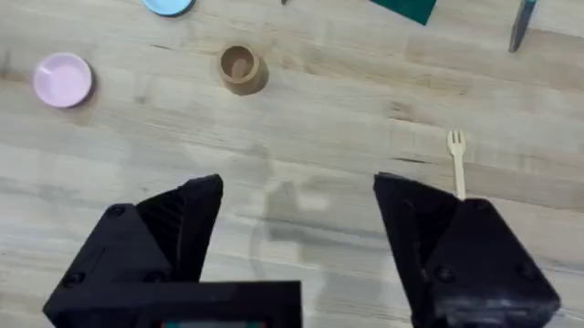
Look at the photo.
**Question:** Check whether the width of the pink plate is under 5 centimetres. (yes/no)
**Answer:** No

